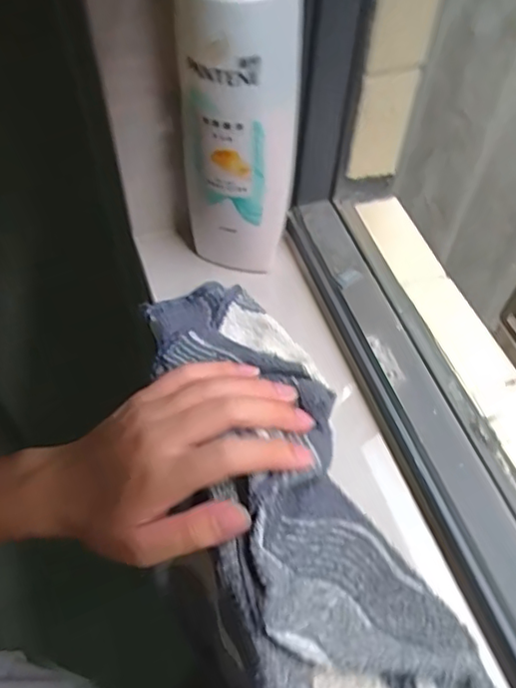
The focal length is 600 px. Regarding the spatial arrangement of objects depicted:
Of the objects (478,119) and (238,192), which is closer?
(238,192)

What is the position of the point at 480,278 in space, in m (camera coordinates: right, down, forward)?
(0.638, -0.190, 1.667)

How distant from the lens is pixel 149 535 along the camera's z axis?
32.5 cm

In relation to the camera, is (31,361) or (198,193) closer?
(198,193)

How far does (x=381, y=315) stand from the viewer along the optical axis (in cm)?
40.6

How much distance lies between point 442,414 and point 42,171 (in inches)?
30.36

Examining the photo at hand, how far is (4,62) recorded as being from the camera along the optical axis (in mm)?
697

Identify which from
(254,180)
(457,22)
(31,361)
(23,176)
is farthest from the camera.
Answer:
(457,22)

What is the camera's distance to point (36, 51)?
690 millimetres

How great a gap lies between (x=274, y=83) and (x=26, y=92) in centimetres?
56.9

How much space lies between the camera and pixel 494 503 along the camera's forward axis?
1.103ft

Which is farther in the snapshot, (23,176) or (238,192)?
(23,176)

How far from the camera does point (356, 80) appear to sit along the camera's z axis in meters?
0.40

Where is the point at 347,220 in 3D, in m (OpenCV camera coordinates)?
(0.071, -0.097, 0.461)

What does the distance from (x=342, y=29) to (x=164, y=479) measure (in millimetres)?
275

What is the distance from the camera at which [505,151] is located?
1420mm

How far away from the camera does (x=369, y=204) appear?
1.594ft

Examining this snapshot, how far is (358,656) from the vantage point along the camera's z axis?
276 mm

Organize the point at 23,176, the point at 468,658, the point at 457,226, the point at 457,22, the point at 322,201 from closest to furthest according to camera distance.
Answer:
the point at 468,658, the point at 322,201, the point at 23,176, the point at 457,22, the point at 457,226

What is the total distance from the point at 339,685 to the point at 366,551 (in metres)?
0.06

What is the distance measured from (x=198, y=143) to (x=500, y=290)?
1429 mm

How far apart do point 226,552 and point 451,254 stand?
161.0 cm

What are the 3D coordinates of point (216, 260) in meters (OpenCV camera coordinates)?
(-0.029, -0.061, 0.428)
